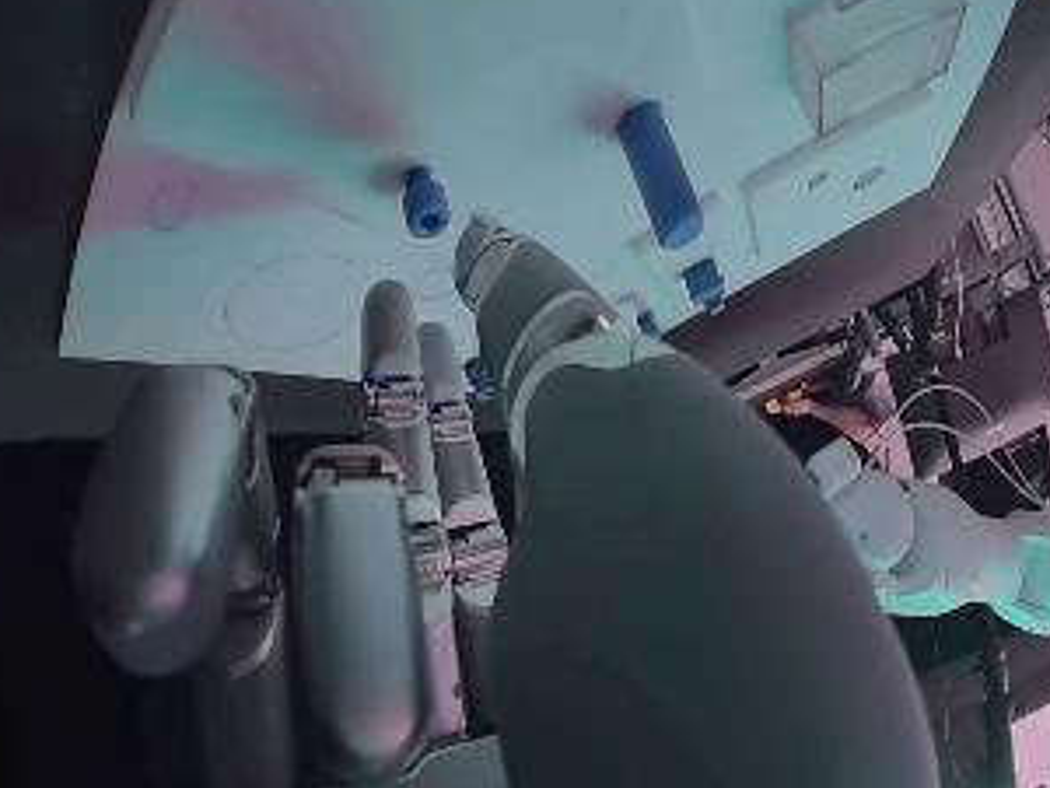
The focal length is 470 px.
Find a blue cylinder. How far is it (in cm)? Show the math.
Position in the image: (677, 218)
Opposite edges: (635, 105), (686, 243)
Span in pixels = sqrt((686 - 635)**2 + (243 - 105)**2) = 147 px
Physical span ~ 4.1 cm
Distance = focal length * physical span / span in pixels = 470 * 4.1 / 147 = 13.1 cm
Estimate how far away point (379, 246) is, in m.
0.169
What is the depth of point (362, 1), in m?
0.085
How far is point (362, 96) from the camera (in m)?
0.106
